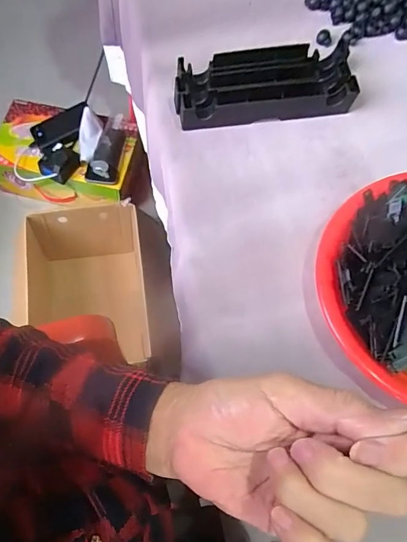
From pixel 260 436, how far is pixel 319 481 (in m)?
0.032

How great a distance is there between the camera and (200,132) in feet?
1.699

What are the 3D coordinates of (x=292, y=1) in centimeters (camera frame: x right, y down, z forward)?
(10.3, -34.0, 65.0)

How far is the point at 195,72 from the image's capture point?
0.550 metres

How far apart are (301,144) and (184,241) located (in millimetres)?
187

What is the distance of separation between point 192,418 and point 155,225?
777mm

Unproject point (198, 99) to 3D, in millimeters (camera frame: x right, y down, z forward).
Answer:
(-15, -182, 507)

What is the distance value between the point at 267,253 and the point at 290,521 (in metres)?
0.302

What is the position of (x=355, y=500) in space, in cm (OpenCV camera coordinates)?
(6.2, 9.7, 15.5)

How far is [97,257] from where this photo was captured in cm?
100.4

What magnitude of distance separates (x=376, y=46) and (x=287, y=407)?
0.566m

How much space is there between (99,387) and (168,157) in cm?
32.4

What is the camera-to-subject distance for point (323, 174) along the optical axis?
19.85 inches

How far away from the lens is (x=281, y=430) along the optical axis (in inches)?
7.10

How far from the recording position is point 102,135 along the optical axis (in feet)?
3.379

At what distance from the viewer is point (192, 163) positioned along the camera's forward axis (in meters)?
0.495

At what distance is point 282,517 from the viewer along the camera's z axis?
0.519ft

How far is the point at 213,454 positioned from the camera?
0.625 feet
